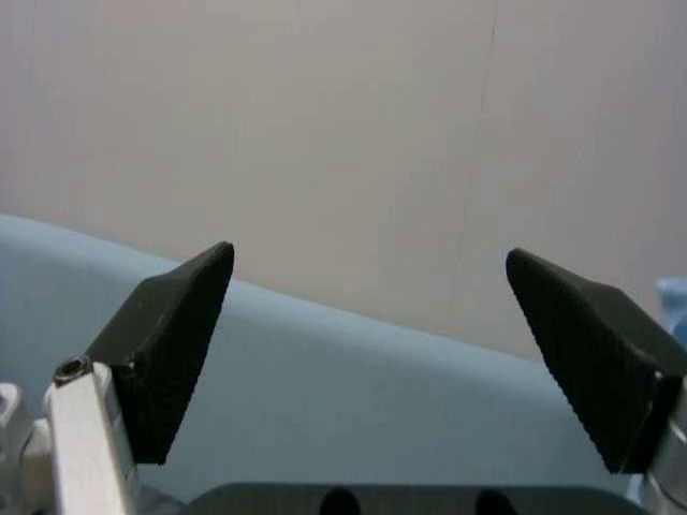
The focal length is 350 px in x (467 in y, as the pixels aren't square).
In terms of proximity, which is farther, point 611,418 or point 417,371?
point 417,371

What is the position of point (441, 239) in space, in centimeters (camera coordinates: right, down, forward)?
(12.7, -1.8, 43.3)

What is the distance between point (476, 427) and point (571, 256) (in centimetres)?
21.1

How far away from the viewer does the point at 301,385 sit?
379 millimetres

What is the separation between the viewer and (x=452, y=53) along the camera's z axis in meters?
0.42

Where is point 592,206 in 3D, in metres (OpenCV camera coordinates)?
(0.301, -0.047, 0.411)

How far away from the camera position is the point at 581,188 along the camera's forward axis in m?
0.41

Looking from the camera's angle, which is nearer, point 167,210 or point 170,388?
point 170,388

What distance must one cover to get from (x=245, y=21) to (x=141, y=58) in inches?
5.90

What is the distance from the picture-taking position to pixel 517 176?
417 mm

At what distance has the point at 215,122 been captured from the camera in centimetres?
45.7

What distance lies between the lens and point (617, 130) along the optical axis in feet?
1.33

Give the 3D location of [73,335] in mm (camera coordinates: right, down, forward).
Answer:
(-306, 66, 397)

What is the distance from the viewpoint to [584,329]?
8.8cm

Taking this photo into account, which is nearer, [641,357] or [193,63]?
[641,357]

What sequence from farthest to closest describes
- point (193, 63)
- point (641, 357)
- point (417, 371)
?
1. point (193, 63)
2. point (417, 371)
3. point (641, 357)

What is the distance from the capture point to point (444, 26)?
1.391 feet

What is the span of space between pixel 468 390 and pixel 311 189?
255mm

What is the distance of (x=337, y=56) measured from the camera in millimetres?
434

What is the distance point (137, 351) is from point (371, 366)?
0.938ft

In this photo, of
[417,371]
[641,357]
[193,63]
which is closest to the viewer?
[641,357]

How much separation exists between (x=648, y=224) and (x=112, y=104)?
28.19 inches

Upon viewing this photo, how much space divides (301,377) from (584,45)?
43.3cm
